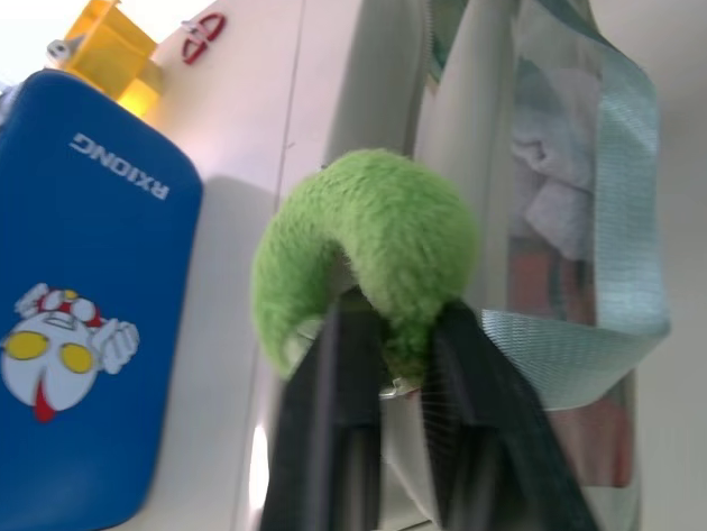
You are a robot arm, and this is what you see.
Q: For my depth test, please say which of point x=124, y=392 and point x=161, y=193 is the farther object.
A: That would be point x=161, y=193.
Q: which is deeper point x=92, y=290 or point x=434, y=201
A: Point x=92, y=290, it's more distant.
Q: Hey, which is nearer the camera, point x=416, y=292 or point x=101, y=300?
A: Point x=416, y=292 is the nearer one.
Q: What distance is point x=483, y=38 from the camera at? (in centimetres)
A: I'd estimate 13.3 cm.
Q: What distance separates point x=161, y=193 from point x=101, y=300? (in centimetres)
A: I get 12.6 cm.
